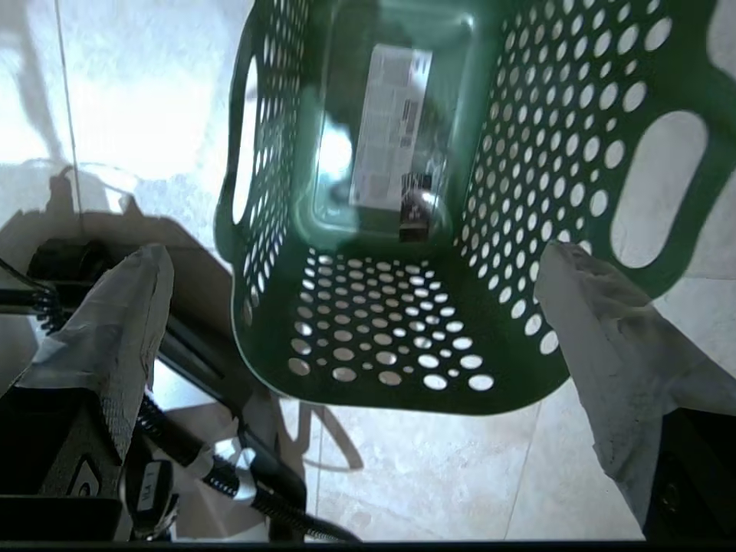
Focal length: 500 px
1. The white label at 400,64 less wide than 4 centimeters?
no
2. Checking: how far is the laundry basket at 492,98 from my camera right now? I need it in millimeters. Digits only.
572
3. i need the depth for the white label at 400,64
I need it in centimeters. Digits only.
59.0
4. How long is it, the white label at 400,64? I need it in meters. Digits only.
0.194
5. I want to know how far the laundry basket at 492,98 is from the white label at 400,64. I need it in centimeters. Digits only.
11.5
